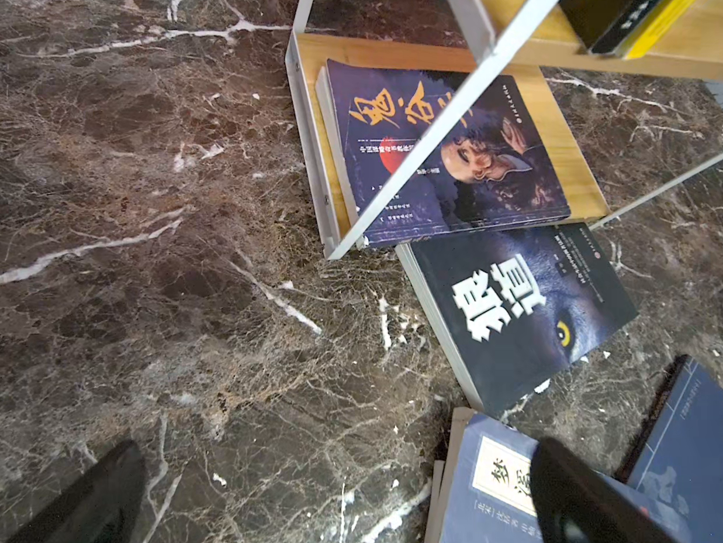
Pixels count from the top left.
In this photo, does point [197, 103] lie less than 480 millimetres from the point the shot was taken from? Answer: Yes.
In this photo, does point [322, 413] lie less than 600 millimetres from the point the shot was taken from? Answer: Yes.
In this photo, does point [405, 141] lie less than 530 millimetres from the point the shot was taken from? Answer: Yes.
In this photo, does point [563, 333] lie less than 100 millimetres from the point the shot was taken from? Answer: No.
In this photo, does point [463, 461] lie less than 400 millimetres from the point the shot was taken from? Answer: Yes.
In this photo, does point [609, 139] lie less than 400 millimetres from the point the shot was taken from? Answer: No.
